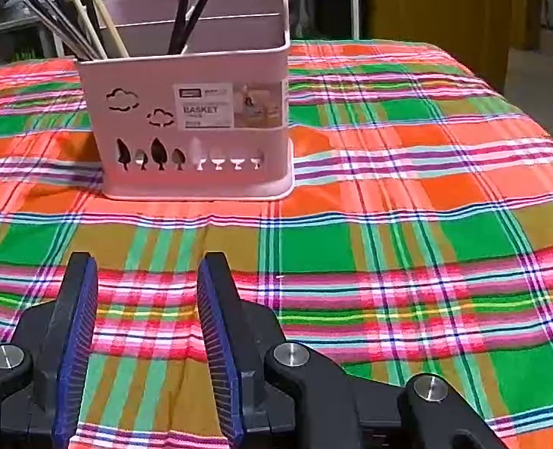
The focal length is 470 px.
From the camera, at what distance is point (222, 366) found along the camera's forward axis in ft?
0.29

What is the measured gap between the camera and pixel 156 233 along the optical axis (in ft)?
1.00

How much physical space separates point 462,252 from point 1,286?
0.957ft

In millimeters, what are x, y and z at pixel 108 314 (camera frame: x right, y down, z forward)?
(-91, 53, 246)

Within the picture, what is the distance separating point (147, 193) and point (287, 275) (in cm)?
13.3

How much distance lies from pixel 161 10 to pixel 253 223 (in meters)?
0.19

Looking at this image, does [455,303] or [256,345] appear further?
[455,303]

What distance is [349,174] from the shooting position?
1.167 ft

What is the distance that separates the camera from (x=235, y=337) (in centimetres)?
9.1

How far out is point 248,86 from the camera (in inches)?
11.36

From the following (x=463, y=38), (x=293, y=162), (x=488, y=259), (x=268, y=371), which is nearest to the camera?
(x=268, y=371)

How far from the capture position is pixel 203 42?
312mm

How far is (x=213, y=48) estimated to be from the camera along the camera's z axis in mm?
314

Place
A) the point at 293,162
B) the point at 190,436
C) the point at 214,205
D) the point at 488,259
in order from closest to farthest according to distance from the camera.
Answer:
the point at 190,436, the point at 488,259, the point at 214,205, the point at 293,162

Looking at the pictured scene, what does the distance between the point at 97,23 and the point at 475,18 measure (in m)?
1.96

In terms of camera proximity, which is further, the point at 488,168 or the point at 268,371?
the point at 488,168

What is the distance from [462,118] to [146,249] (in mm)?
318

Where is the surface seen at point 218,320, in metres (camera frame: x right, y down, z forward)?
(-0.012, 0.020, 0.097)

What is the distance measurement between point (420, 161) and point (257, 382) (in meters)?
0.32

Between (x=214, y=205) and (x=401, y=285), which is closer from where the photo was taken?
(x=401, y=285)

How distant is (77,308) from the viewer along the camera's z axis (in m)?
0.09

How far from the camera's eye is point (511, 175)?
339 mm

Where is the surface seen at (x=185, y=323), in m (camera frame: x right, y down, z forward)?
(-0.047, 0.054, 0.244)
